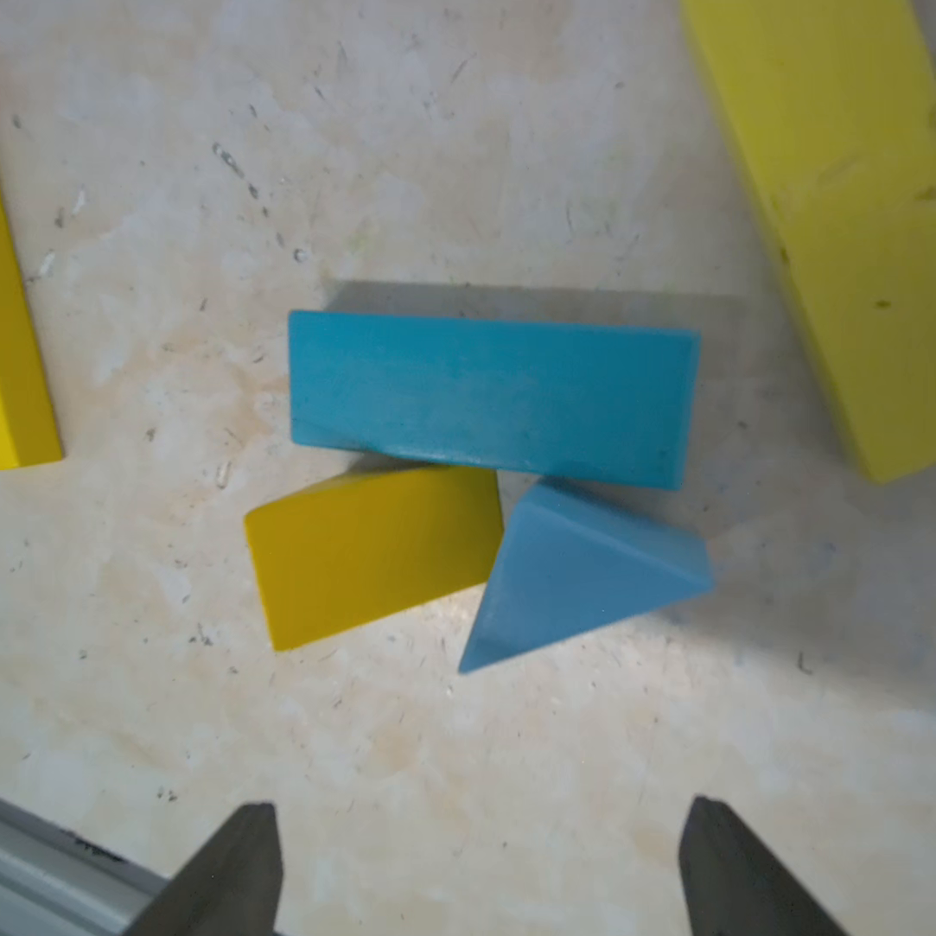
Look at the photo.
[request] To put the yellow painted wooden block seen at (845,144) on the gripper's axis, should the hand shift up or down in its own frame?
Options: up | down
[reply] up
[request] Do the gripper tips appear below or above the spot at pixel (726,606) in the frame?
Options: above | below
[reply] below
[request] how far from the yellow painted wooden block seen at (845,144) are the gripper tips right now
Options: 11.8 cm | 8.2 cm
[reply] 11.8 cm
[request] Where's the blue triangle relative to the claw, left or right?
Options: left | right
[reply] right
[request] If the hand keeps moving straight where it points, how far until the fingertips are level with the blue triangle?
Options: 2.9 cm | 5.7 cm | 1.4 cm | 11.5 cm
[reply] 2.9 cm
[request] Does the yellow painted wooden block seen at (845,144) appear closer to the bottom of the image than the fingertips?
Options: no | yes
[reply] no
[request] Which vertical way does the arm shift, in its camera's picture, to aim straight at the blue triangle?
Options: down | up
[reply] up
